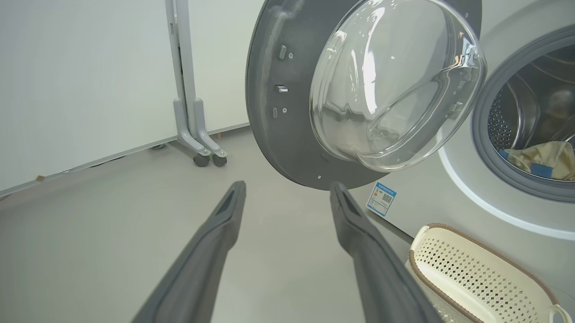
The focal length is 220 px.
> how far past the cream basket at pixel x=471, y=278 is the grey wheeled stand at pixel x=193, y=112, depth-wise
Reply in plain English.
The depth of the grey wheeled stand at pixel x=193, y=112 minus the depth of the cream basket at pixel x=471, y=278 comes out to 0.420 metres.
